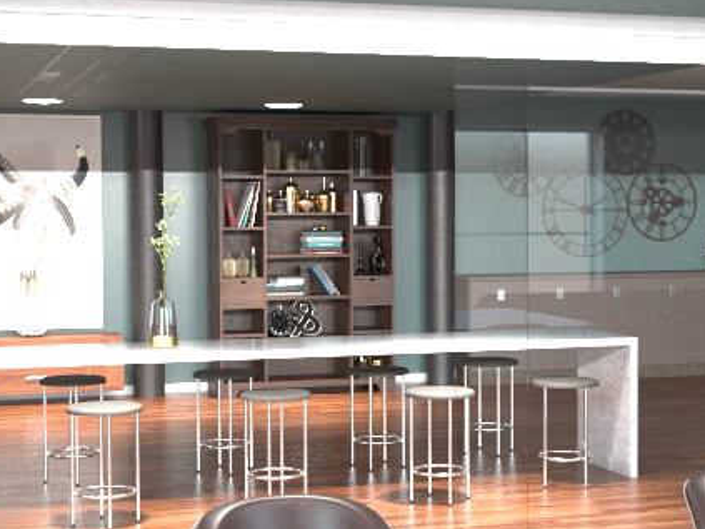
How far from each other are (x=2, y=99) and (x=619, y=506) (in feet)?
17.9

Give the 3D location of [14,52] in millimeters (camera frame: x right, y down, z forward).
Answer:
(-1484, -930, 6547)

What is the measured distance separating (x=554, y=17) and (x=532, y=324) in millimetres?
1092

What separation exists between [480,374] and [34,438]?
425 cm

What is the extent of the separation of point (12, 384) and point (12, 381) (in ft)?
0.08

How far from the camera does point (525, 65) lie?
5.26 metres

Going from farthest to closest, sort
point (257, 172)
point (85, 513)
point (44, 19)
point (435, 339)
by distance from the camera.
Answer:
point (257, 172), point (435, 339), point (85, 513), point (44, 19)

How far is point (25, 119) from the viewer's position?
411 inches

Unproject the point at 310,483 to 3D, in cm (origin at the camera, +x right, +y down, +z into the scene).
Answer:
(-20, 107, 726)

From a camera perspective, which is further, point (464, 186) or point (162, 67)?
point (162, 67)

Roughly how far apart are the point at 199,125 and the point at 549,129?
5859 millimetres

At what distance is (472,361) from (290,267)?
5825 millimetres

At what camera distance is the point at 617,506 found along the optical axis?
5415 mm

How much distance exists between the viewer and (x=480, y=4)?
4.96 meters

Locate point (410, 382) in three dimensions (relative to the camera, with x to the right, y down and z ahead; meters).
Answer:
(0.45, 0.90, 11.29)

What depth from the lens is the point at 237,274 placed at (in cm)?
1066

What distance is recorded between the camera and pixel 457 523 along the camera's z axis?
5.25 m

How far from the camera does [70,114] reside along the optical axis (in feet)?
34.6

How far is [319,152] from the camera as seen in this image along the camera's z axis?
10795 mm

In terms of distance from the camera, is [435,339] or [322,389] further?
[322,389]

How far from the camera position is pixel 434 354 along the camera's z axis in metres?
11.2

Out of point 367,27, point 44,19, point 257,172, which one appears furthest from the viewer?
point 257,172

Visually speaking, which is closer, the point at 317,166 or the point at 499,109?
the point at 499,109
